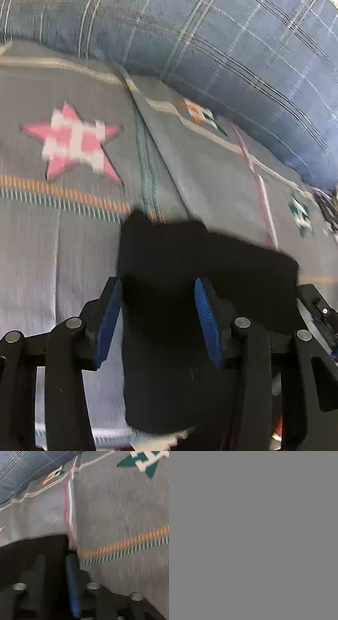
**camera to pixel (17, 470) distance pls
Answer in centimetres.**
~38.8 centimeters

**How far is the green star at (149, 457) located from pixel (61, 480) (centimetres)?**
~18.7 centimeters

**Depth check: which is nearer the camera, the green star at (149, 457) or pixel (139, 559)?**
Pixel (139, 559)

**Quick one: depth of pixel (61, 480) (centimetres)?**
~29.1 centimeters

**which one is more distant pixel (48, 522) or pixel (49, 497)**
Pixel (49, 497)

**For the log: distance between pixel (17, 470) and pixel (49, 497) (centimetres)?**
~21.8 centimeters

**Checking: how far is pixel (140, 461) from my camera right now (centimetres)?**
~18.8 centimeters

